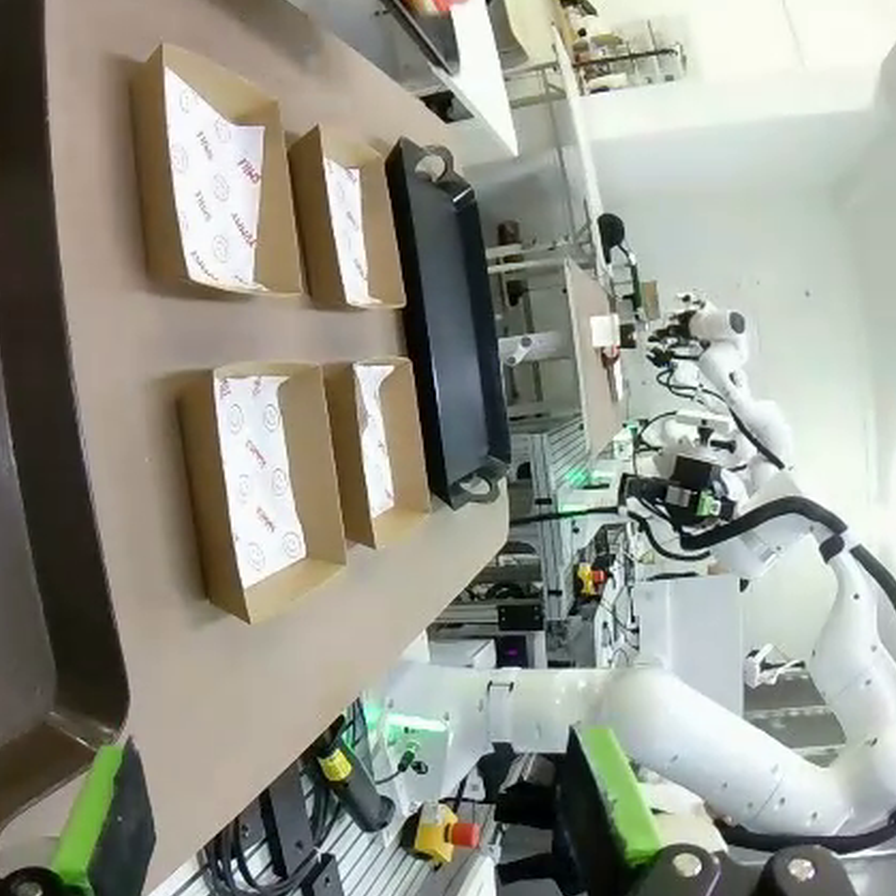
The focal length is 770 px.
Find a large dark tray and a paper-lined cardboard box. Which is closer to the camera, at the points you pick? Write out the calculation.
Large dark tray: pixel (458, 298), depth ≈ 91.5 cm
Paper-lined cardboard box: pixel (244, 591), depth ≈ 46.9 cm
Depths: 46.9 < 91.5
Answer: paper-lined cardboard box
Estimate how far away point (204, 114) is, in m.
0.45
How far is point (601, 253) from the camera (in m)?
3.36
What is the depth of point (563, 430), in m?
2.87
